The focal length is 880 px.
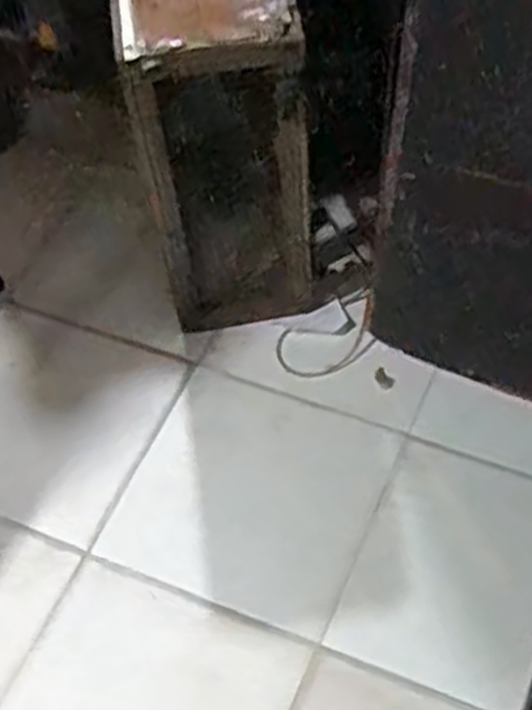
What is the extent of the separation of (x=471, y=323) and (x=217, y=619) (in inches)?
25.26

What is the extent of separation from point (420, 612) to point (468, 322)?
1.614 feet

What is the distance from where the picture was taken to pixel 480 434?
1.503m

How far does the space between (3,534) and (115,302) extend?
18.86 inches

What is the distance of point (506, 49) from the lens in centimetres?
120.4

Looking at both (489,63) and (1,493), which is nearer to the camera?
(489,63)

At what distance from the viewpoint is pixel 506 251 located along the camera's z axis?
1387 mm

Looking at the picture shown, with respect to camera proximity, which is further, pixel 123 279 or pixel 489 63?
pixel 123 279

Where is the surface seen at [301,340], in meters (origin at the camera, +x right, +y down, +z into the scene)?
(0.065, -0.020, 1.615)

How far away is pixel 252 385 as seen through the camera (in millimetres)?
1581

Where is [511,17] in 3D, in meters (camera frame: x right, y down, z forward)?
(0.312, -0.417, 1.177)

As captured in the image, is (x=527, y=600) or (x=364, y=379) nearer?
(x=527, y=600)

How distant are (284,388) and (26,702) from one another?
67.7 cm

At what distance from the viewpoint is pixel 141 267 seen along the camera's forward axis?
1633 millimetres

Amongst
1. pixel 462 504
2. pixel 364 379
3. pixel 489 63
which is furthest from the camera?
pixel 364 379

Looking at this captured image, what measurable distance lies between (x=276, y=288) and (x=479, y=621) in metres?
0.680

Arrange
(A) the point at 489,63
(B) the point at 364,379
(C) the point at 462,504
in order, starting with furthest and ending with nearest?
(B) the point at 364,379 → (C) the point at 462,504 → (A) the point at 489,63

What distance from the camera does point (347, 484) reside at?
1.450 m

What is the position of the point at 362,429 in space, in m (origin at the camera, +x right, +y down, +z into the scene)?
(0.169, 0.133, 1.521)

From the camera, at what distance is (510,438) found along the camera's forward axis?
1.490m

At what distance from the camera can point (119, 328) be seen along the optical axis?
1.658 m

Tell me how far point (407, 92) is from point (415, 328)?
0.417 meters

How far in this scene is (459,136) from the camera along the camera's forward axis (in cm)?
129.4
